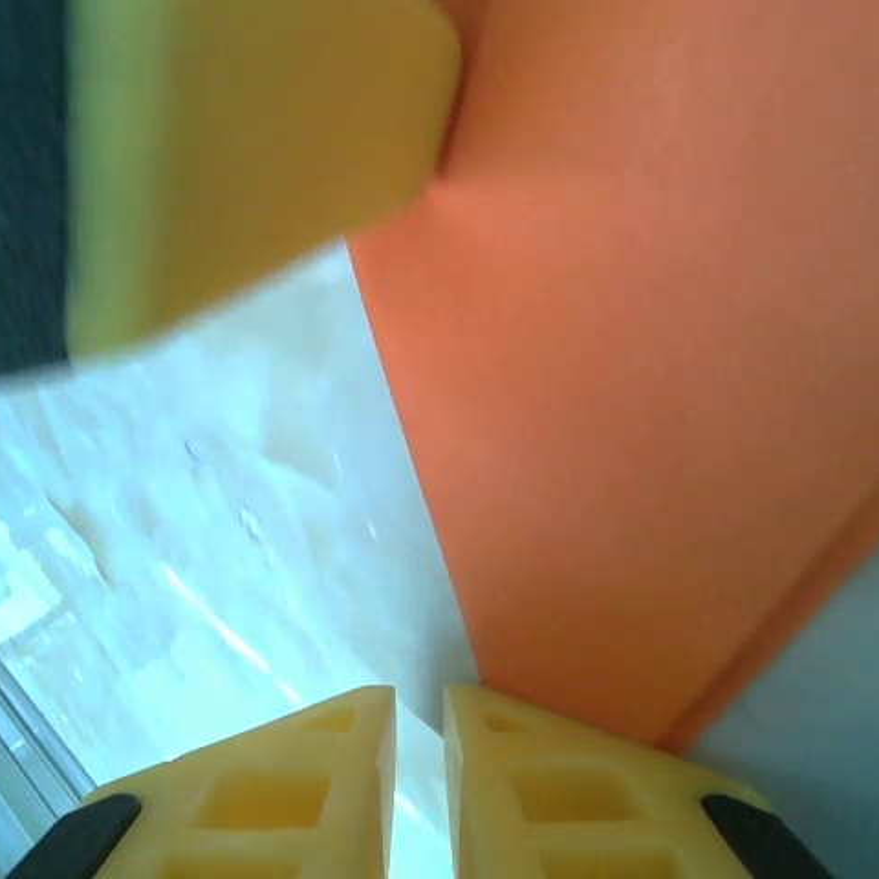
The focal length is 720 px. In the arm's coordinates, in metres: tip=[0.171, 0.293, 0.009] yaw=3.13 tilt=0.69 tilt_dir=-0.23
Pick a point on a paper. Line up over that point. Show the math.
Paper: at (696, 330)
Going straight down, the gripper lands at: (433, 712)
Gap right in the image ≈ 0.029 m
Gap up in the image ≈ 0.053 m
Image right, in the arm's axes = (cos(yaw), sin(yaw)) = (cos(3.13), sin(3.13)) = (-1.000, 0.012)
Image up, in the arm's axes = (-sin(yaw), cos(yaw)) = (-0.012, -1.000)
Move = gap right * image right + gap up * image up = 0.029 * (-1.000, 0.012) + 0.053 * (-0.012, -1.000) = (-0.030, -0.053) m
Target = tip + move = (0.171, 0.293) + (-0.030, -0.053) = (0.141, 0.240) m
Distance to move = sqrt((-0.030)^2 + (-0.053)^2) = 0.061 m
Lined up before moving (within 0.02 m)? 0.061 >= 0.02, so no
